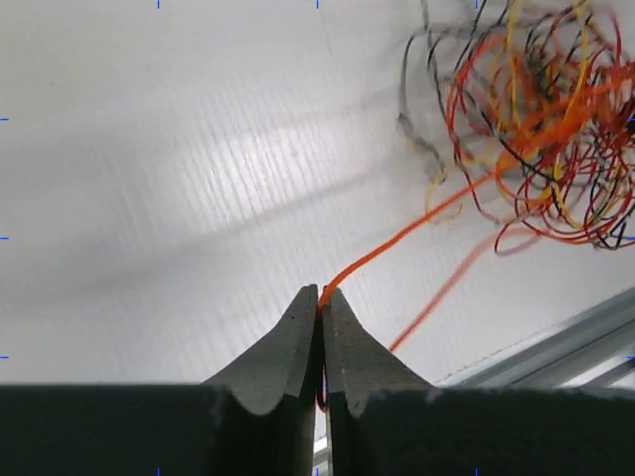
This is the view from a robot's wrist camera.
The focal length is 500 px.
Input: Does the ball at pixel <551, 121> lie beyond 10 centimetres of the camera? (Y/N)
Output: Y.
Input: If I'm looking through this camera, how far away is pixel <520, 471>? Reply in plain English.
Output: Maybe 2.7 centimetres.
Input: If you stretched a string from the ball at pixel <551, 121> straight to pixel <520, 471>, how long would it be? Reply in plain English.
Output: I'd say 30.4 centimetres.
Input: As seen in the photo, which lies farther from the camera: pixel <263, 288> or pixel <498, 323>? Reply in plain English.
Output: Probably pixel <498, 323>.
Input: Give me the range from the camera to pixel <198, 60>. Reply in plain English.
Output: It's about 24.3 centimetres away.
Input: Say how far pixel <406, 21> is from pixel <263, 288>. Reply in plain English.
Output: 16.8 centimetres or so.
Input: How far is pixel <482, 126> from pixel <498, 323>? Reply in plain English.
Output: About 12.4 centimetres.
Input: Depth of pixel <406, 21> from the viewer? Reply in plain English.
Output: Estimated at 27.3 centimetres.
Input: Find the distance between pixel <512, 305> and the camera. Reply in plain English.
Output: About 31.3 centimetres from the camera.
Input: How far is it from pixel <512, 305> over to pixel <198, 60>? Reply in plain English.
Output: Somewhere around 23.6 centimetres.
